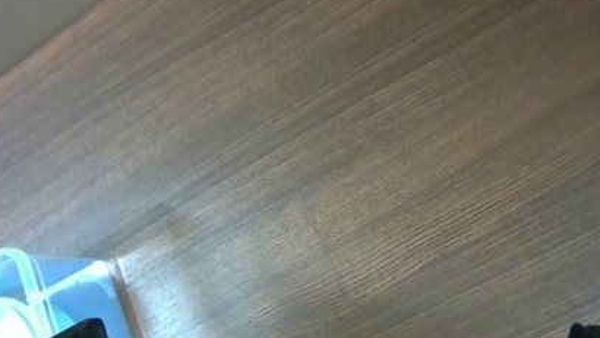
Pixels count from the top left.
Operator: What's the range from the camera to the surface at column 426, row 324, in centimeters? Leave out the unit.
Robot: 35.0
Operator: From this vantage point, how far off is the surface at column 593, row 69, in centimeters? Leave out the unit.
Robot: 33.7
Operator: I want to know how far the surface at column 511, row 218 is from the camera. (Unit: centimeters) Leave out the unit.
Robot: 34.1
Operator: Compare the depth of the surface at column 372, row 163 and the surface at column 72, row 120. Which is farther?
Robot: surface at column 72, row 120
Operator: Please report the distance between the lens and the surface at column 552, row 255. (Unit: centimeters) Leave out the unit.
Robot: 32.8
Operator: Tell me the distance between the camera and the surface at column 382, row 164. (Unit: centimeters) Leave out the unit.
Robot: 38.0
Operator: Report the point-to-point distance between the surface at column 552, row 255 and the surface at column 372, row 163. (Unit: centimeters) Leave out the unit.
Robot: 15.2
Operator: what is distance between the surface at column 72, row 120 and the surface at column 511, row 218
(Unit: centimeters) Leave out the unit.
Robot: 41.6
